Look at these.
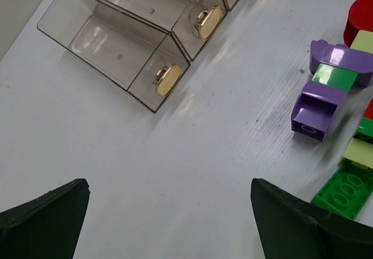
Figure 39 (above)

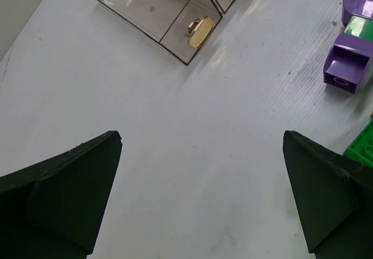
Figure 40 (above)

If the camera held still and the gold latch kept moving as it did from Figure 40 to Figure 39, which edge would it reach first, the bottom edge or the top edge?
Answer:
the bottom edge
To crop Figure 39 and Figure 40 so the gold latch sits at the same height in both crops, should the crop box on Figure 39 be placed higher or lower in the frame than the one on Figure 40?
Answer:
lower
